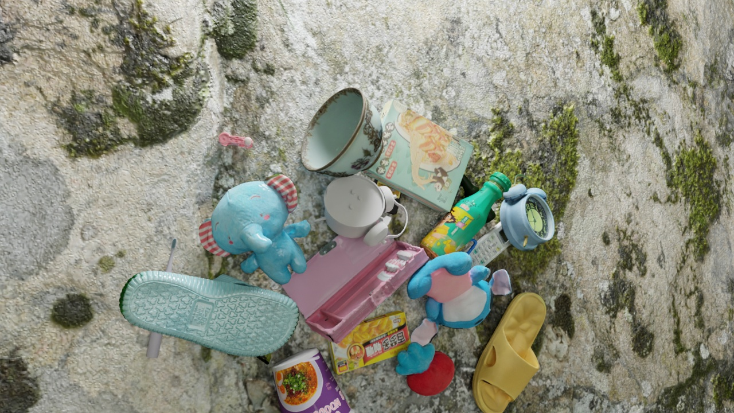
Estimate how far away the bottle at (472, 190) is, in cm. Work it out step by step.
Edges: (462, 179), (493, 219)
Real span ≈ 10.3 cm
Apparent span = sqrt((493 - 462)^2 + (219 - 179)^2) = 51 px
Focal length ≈ 530 px
Depth = focal length * real span / apparent span = 530 * 10.3 / 51 = 107.0 cm
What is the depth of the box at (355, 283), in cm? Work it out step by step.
Edges: (311, 328), (405, 242)
Real span ≈ 22.2 cm
Apparent span = sqrt((405 - 311)^2 + (328 - 242)^2) = 127 px
Depth = focal length * real span / apparent span = 530 * 22.2 / 127 = 92.6 cm
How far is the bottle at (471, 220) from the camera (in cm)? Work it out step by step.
Edges: (507, 177), (429, 256)
Real span ≈ 21.5 cm
Apparent span = sqrt((507 - 429)^2 + (256 - 177)^2) = 111 px
Depth = focal length * real span / apparent span = 530 * 21.5 / 111 = 102.7 cm
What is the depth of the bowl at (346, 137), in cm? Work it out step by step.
Edges: (344, 88), (343, 177)
Real span ≈ 15.2 cm
Apparent span = sqrt((344 - 343)^2 + (177 - 88)^2) = 89 px
Depth = focal length * real span / apparent span = 530 * 15.2 / 89 = 90.5 cm
